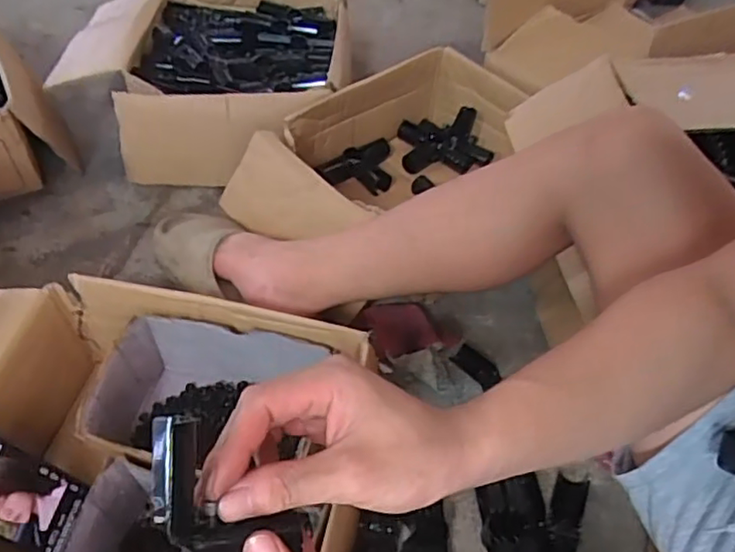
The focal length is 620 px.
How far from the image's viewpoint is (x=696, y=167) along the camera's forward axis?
518 mm

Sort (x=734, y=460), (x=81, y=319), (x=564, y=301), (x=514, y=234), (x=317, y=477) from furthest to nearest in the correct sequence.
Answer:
(x=564, y=301) → (x=81, y=319) → (x=514, y=234) → (x=734, y=460) → (x=317, y=477)

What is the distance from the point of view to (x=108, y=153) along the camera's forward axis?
1.003 metres

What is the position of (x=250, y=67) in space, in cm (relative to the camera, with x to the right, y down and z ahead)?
(-18.2, -32.5, 97.4)

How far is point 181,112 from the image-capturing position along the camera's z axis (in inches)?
34.41

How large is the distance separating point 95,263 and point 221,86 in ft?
1.041

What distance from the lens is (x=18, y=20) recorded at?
1270mm

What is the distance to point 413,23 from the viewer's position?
4.369 feet

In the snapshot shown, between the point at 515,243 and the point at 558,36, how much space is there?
0.547 m

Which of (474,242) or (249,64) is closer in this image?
(474,242)

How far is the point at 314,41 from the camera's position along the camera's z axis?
1038 mm

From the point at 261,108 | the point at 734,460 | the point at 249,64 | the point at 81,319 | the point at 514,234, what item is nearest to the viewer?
the point at 734,460

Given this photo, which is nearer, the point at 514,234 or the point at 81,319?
the point at 514,234

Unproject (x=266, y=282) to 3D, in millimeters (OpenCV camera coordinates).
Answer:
(-110, 7, 676)

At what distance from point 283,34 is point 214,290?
52.3 centimetres

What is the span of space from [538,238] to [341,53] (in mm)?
501

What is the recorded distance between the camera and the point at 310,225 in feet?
2.519

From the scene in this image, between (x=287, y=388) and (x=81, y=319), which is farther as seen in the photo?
(x=81, y=319)

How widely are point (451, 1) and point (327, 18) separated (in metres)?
0.444

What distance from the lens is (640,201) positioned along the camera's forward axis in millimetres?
519

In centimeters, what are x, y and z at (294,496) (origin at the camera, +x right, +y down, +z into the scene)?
(-3.4, 10.3, 28.6)

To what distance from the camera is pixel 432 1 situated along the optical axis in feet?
4.631

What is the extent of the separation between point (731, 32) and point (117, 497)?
0.939 m
